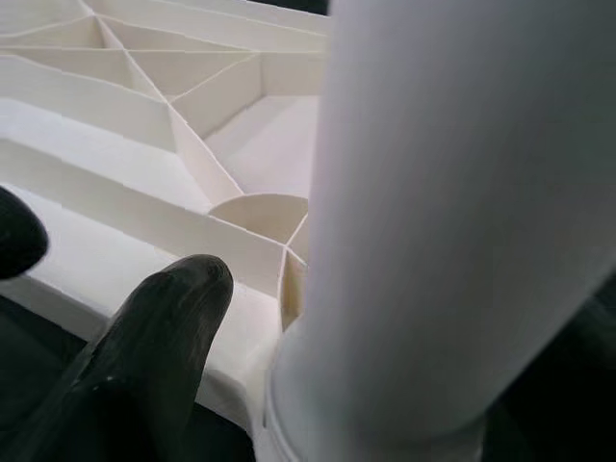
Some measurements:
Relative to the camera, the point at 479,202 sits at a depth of 4 cm.
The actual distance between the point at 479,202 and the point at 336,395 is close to 4 cm.
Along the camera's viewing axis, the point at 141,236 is 15 cm out.
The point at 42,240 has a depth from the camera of 8 cm.
